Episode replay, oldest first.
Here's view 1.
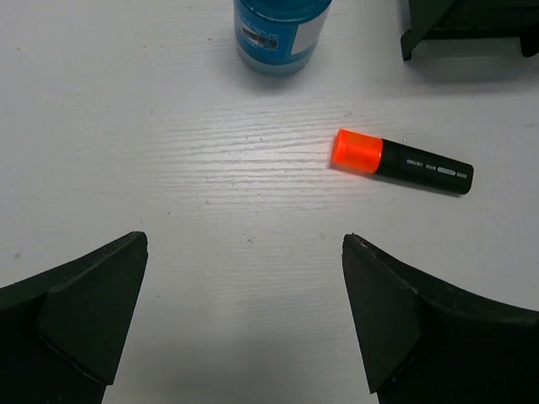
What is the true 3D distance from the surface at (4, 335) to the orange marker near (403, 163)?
249 millimeters
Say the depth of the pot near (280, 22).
209 millimeters
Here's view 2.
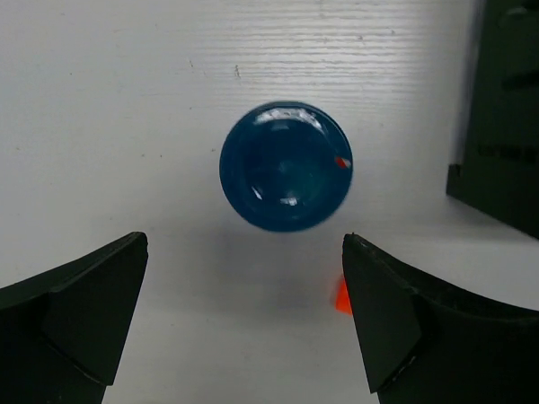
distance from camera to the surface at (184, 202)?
251 millimeters
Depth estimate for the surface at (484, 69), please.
194 millimeters
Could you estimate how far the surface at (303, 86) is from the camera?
227 millimeters
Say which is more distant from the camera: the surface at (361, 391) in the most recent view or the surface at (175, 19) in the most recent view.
the surface at (361, 391) in the most recent view
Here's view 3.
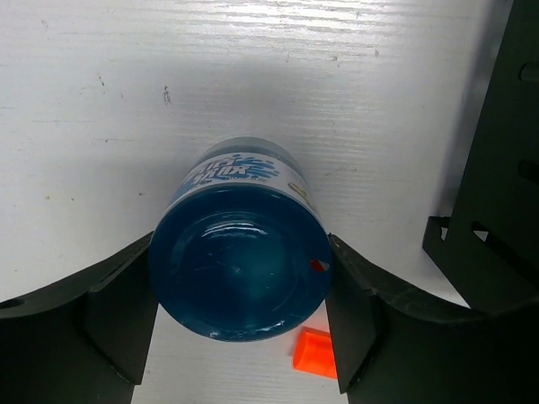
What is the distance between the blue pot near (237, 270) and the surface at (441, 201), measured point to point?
126 millimeters
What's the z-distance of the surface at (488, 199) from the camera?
147 millimeters
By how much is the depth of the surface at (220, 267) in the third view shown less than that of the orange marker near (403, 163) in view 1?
143 millimeters
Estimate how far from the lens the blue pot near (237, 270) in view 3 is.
115 millimeters
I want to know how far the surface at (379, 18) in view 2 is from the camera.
214 millimeters
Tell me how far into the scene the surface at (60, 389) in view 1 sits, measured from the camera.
85 millimeters
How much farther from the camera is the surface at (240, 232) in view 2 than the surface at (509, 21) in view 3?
108 millimeters
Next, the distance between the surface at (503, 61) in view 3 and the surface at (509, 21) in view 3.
15 millimeters
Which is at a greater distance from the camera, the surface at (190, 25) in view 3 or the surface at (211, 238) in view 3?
the surface at (190, 25) in view 3
